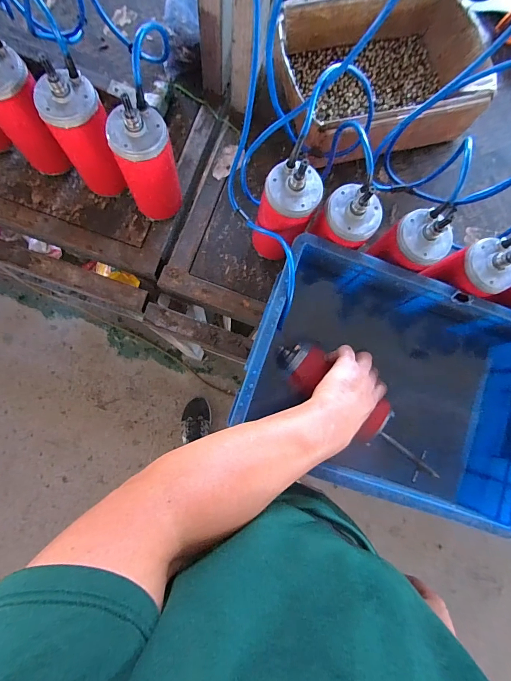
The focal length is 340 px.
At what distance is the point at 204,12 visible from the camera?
1.572 ft

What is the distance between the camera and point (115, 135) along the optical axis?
424 millimetres

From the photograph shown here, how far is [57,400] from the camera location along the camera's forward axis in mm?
1283

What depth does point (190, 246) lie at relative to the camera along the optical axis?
0.59 metres

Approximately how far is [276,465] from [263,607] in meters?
0.11

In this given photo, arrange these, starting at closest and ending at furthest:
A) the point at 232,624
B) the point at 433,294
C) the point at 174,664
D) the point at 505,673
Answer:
the point at 174,664 → the point at 232,624 → the point at 433,294 → the point at 505,673

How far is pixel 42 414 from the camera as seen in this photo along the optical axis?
127.4cm

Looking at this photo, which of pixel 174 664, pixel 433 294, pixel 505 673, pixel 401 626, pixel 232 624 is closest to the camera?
pixel 174 664

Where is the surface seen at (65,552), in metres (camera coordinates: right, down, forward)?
(-0.114, 0.127, 0.207)

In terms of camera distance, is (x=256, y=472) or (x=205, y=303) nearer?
(x=256, y=472)

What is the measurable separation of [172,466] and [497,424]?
1.616ft

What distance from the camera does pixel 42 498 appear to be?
1233 mm

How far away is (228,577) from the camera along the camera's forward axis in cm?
23.7

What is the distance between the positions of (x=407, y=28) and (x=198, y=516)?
882 mm

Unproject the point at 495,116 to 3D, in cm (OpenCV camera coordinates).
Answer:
(48.3, -45.2, 69.4)

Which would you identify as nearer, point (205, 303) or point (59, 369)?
point (205, 303)

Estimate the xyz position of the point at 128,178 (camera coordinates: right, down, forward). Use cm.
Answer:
(-18.0, -22.9, 48.9)

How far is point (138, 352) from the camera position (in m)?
1.32

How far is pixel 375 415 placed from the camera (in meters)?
0.51

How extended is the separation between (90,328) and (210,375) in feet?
1.61

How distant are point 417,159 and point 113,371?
1.17 meters

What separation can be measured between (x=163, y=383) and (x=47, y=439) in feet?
1.52
